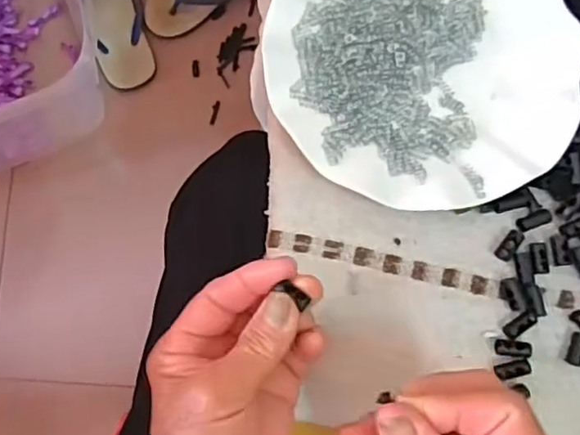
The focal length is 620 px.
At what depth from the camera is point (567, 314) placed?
1.271ft

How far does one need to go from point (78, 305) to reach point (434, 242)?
2.126 ft

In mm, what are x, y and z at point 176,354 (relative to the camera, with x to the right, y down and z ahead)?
(-58, 68, 309)

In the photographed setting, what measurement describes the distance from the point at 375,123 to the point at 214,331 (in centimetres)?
16.2

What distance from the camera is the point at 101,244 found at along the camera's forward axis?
90.0cm

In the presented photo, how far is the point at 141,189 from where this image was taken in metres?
0.92

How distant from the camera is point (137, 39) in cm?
87.9

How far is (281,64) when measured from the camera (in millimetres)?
373

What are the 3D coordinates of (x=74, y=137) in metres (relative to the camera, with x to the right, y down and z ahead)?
(-0.305, -0.112, 0.839)

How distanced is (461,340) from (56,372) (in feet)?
2.18

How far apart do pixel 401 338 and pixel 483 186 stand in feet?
0.33

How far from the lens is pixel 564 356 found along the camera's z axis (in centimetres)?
38.3

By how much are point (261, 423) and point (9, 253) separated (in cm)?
64.7

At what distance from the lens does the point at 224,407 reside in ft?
0.93

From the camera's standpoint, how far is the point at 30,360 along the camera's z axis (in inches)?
33.10

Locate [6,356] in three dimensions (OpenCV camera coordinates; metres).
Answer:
(-0.392, 0.191, 0.820)

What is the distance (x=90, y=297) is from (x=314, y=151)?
24.92 inches

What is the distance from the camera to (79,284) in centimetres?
88.7
